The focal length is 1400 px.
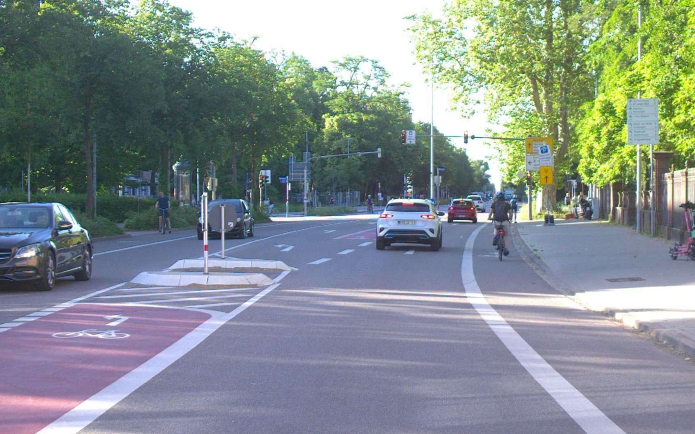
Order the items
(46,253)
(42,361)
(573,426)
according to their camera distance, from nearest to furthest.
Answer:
(573,426)
(42,361)
(46,253)

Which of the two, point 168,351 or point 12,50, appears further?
point 12,50

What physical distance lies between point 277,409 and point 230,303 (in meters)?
9.27

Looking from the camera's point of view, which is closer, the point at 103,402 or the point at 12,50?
the point at 103,402

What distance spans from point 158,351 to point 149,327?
7.68 feet

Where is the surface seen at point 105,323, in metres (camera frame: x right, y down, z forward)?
(-2.73, 1.20, 15.85)

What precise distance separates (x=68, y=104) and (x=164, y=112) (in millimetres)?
19370

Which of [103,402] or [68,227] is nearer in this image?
[103,402]

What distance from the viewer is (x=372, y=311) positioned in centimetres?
1796

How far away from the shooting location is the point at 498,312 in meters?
18.4

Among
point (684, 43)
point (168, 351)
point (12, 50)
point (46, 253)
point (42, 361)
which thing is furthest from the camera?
point (12, 50)

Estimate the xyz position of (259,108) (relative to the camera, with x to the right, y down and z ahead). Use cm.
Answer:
(-441, -548, 7085)

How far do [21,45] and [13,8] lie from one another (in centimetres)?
196

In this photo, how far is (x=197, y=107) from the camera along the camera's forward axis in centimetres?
6595

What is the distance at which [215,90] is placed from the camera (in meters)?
66.4

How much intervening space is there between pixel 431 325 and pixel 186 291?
610 cm

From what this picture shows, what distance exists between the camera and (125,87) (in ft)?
176

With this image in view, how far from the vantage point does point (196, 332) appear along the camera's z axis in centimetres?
1507

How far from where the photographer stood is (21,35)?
118ft

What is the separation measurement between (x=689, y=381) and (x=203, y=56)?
199 feet

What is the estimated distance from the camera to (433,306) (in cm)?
1926

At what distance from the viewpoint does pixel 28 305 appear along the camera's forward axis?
18387 millimetres

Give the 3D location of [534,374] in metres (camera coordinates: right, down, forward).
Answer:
(1.59, 1.33, 11.90)
